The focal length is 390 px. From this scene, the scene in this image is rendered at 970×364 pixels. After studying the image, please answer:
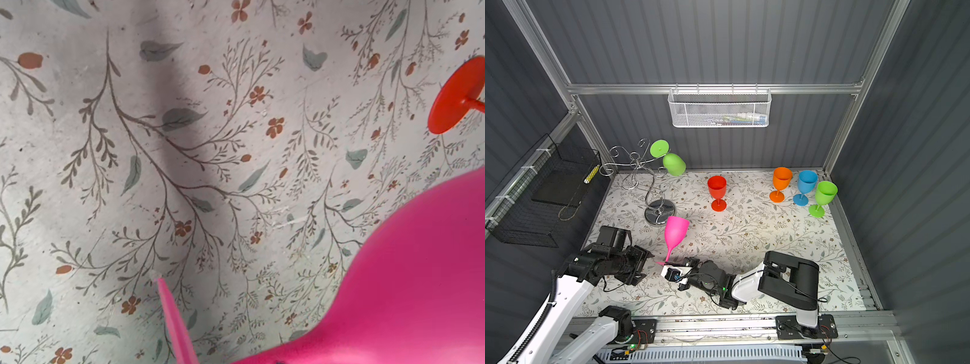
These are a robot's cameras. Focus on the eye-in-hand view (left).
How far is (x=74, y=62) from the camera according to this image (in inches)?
6.82

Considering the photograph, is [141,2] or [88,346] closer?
[141,2]

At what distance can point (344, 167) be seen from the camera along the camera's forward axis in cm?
38.7

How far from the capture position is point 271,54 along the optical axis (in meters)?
0.256

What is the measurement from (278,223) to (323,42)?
15.2 cm

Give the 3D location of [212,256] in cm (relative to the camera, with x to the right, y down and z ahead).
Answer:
(-2.7, 5.8, 33.3)

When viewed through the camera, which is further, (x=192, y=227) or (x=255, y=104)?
(x=192, y=227)

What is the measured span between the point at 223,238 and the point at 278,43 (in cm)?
14.9

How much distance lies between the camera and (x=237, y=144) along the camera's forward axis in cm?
28.0

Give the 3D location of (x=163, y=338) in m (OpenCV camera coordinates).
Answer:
(-0.073, 0.134, 0.353)

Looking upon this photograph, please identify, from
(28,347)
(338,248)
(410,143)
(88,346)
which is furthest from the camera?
(338,248)

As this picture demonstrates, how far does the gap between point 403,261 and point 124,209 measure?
15.9 centimetres

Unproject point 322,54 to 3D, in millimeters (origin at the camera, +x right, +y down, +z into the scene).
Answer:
(51, -82, 287)

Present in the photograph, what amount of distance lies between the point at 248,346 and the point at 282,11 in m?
0.354

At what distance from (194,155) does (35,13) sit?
0.133 m

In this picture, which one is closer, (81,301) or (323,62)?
(81,301)

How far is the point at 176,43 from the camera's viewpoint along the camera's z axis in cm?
20.7

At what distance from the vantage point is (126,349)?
326mm

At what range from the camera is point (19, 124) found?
0.170m

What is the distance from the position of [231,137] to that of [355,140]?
14.3 cm

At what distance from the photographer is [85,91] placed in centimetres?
18.4

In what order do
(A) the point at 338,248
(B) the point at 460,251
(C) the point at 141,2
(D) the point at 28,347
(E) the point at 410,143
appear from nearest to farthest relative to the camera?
(B) the point at 460,251
(C) the point at 141,2
(D) the point at 28,347
(E) the point at 410,143
(A) the point at 338,248

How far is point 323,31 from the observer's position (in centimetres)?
27.6
